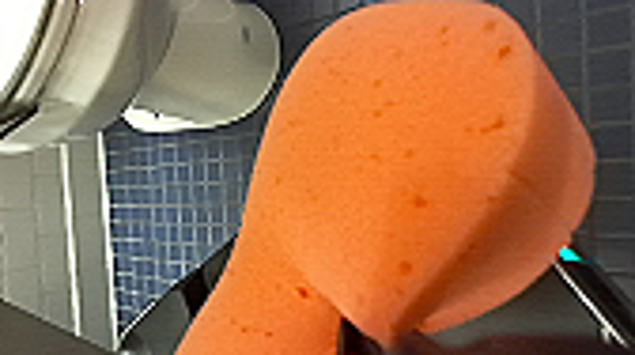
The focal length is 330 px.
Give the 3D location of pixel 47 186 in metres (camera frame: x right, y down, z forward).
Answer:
(-0.684, 0.017, 0.858)

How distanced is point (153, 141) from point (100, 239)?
13.79 inches

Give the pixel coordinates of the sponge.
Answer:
(417, 179)

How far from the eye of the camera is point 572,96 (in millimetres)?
469

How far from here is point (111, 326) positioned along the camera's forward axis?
38.61 inches

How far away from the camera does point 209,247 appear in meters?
0.81

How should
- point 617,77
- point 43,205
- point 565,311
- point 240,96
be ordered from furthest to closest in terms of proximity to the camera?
point 43,205 > point 240,96 > point 617,77 > point 565,311

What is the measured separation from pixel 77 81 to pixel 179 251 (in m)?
0.58

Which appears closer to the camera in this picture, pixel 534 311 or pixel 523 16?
pixel 534 311

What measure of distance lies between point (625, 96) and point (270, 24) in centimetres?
59.6

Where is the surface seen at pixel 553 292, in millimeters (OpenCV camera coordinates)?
(185, 85, 248)

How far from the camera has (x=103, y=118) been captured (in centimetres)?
44.5

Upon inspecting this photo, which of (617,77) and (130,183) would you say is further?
(130,183)

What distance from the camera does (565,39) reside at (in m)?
0.47

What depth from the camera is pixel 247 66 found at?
641 millimetres

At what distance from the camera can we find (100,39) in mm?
342

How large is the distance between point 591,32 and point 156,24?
58.8 centimetres

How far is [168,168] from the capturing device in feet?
2.80
